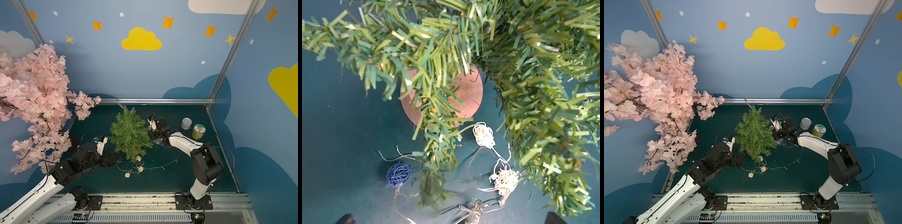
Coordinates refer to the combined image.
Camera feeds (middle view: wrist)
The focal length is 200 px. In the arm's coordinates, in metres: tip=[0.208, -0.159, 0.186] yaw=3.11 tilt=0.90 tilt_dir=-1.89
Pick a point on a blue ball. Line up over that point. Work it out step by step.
Blue ball: pixel (398, 173)
Where the gripper would land: (401, 197)
Error right in the image ≈ -0.008 m
Error up in the image ≈ 0.025 m
Image right, in the arm's axes = (cos(yaw), sin(yaw)) = (cos(3.11), sin(3.11)) = (-1.000, 0.032)
Image up, in the arm's axes = (-sin(yaw), cos(yaw)) = (-0.032, -1.000)
Move = error right × image right + error up × image up = -0.008 × (-1.000, 0.032) + 0.025 × (-0.032, -1.000) = (0.007, -0.025) m
Goal = tip + move = (0.208, -0.159) + (0.007, -0.025) = (0.215, -0.184) m
Distance to move = √(0.007² + (-0.025)²) = 0.026 m
Lined up before the move (within 0.02 m)? 0.026 ≥ 0.02, so no
